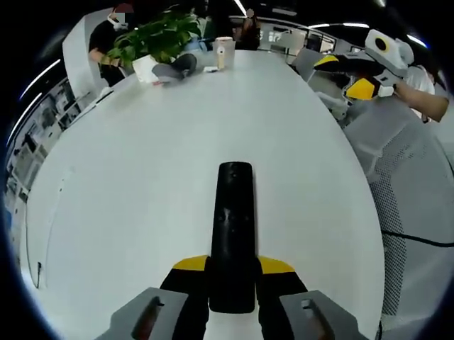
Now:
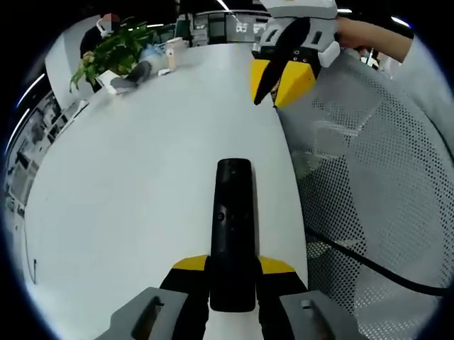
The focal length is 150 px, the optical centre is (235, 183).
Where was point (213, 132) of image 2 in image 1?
[308, 146]
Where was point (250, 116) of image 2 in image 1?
[329, 136]
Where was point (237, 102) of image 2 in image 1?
[313, 118]
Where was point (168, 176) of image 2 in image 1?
[285, 186]
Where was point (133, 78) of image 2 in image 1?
[179, 69]
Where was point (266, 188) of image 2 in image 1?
[359, 201]
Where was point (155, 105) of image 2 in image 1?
[224, 102]
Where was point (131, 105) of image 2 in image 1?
[186, 97]
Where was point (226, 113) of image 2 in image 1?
[310, 129]
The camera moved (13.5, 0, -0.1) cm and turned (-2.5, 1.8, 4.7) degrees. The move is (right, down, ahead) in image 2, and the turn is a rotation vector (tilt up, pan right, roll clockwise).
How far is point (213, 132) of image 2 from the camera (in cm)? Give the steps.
Same point in image 1: (308, 146)
Lens distortion: too large to triangulate
Estimated depth ≈ 21.2 cm
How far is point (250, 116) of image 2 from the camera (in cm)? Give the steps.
Same point in image 1: (329, 136)
Lens distortion: too large to triangulate
Estimated depth ≈ 23.3 cm
